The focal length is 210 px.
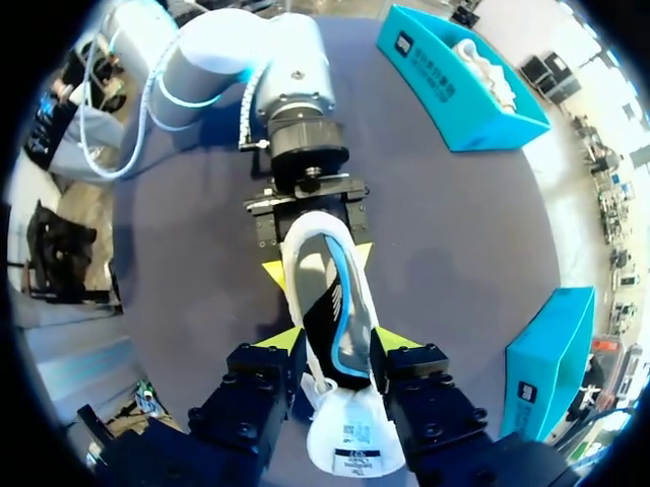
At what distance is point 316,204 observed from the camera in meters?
0.231

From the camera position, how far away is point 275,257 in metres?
0.210

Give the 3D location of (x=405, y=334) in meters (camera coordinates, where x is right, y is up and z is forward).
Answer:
(0.094, -0.120, 0.277)

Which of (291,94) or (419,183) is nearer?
(291,94)

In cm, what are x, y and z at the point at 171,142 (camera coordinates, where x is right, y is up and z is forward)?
(-29.7, 18.9, 25.4)

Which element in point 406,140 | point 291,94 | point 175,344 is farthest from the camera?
point 406,140

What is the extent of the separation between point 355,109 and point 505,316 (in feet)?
1.557

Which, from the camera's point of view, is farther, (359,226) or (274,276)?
(359,226)

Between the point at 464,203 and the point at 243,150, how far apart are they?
1.132 feet

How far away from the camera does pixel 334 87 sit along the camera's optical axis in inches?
12.20

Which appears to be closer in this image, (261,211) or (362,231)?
(261,211)

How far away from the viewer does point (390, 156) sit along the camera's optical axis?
1.003 feet

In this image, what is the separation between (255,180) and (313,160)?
150 millimetres

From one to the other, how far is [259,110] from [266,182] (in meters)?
0.105

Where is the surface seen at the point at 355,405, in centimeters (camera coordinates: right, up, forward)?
(1.6, -14.9, 16.5)

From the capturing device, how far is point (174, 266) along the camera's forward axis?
0.238 m

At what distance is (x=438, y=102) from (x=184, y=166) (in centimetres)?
45.3

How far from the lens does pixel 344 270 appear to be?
0.168 m

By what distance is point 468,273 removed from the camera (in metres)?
0.304

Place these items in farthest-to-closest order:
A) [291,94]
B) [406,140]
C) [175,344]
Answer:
[406,140]
[175,344]
[291,94]

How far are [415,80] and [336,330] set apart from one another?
1.522ft

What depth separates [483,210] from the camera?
0.325 m

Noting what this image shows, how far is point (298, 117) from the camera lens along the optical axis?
182 millimetres
